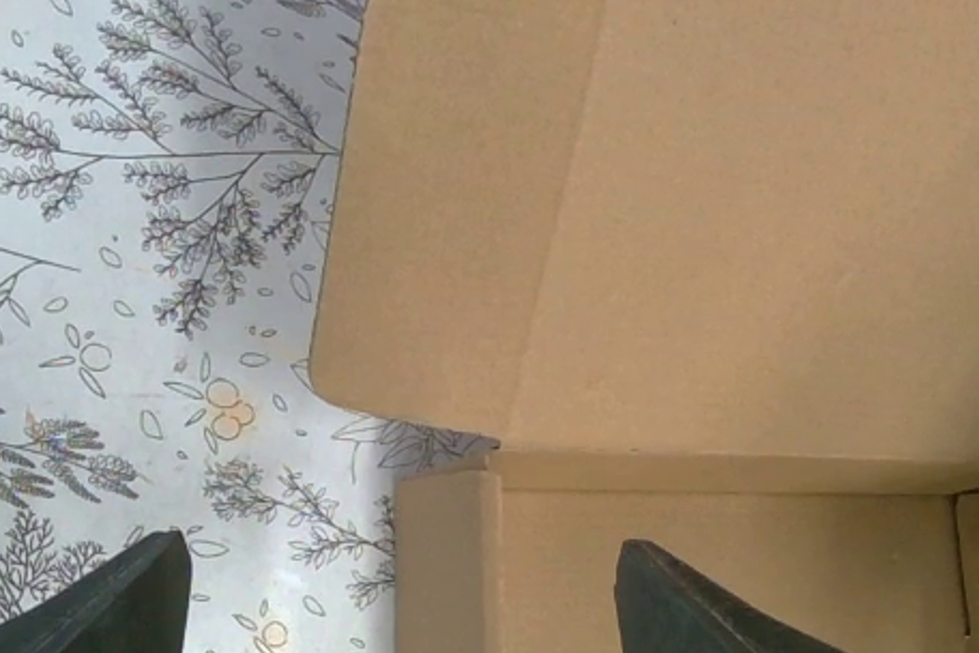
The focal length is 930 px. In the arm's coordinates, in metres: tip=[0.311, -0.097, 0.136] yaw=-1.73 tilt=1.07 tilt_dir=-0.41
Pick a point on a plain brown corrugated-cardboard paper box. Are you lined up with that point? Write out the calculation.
Plain brown corrugated-cardboard paper box: pixel (829, 213)
Spot straight below the gripper: (231, 561)
Offset right in the image: about 0.125 m
Offset up in the image: about 0.087 m
Image right, in the arm's axes = (cos(yaw), sin(yaw)) = (cos(-1.73), sin(-1.73)) = (-0.159, -0.987)
Image up, in the arm's axes = (-sin(yaw), cos(yaw)) = (0.987, -0.159)
Move = offset right * image right + offset up * image up = 0.125 * (-0.159, -0.987) + 0.087 * (0.987, -0.159) = (0.066, -0.137) m
New position = tip + move = (0.311, -0.097) + (0.066, -0.137) = (0.377, -0.234) m
Length of the move = sqrt(0.066^2 + (-0.137)^2) = 0.152 m
Lined up (within 0.02 m)? 0.152 >= 0.02, so no
